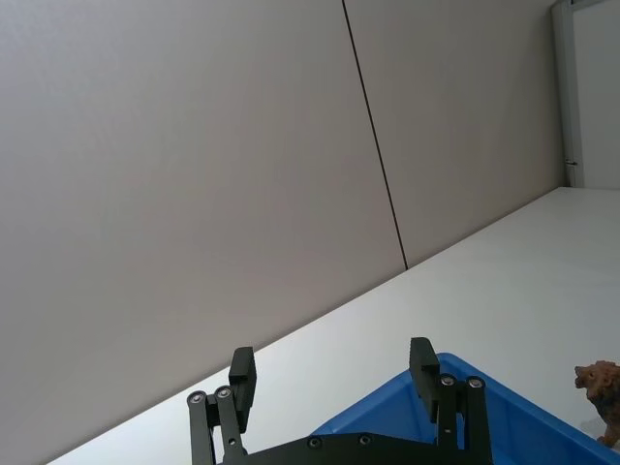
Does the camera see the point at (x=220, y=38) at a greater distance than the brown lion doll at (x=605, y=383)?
Yes
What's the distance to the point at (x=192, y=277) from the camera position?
49.0cm
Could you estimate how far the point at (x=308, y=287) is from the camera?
57.3cm
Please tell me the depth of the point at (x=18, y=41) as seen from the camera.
38.0cm
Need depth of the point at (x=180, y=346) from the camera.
49.6cm
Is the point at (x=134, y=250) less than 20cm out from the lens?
No
